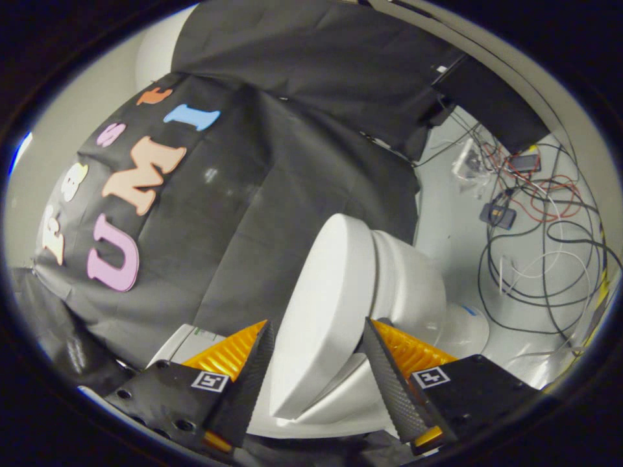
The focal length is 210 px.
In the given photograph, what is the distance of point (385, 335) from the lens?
0.115 m

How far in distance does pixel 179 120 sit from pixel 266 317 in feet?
3.324

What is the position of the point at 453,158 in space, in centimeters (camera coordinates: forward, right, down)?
(62.1, 52.9, -33.2)

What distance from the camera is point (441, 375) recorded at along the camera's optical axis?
55 millimetres

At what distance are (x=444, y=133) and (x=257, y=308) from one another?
108.8cm

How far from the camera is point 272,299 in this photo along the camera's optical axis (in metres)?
0.676

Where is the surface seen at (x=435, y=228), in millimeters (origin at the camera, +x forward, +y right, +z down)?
(650, 427, -24)

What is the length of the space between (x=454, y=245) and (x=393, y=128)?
66.7 centimetres

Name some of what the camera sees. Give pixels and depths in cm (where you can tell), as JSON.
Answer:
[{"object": "black cloth wall", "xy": [264, 194], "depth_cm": 74.5}, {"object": "seat", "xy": [335, 405]}, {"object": "white toilet lid", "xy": [322, 305]}, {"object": "toilet bowl", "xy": [413, 286]}, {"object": "white box", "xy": [183, 344], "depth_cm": 35.2}]

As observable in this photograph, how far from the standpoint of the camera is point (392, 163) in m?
0.873

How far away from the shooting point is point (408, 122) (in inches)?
30.40

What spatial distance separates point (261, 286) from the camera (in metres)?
0.678

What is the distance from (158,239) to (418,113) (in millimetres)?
1218

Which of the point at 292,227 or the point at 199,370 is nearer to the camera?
the point at 199,370

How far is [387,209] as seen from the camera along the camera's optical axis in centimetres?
80.1

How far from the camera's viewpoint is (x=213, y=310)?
0.623 m

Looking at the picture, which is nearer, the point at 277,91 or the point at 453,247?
the point at 453,247

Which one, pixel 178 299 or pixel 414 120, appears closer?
pixel 178 299
